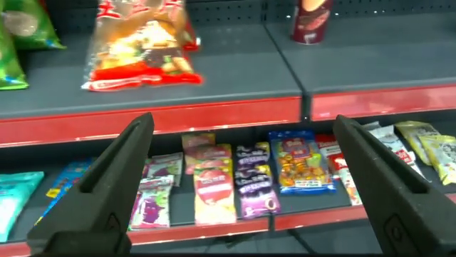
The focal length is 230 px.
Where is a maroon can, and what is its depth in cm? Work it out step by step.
Location: (312, 21)
Endpoints: (294, 17), (326, 23)
Span in pixels = sqrt((326 - 294)^2 + (23 - 17)^2) = 33 px
Actual span ≈ 6.2 cm
Depth = focal length * actual span / span in pixels = 230 * 6.2 / 33 = 43.2 cm
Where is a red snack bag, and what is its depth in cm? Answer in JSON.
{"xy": [139, 46], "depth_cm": 35.4}
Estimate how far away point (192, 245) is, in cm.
93.5
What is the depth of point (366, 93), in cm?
35.3
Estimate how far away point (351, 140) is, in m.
0.114
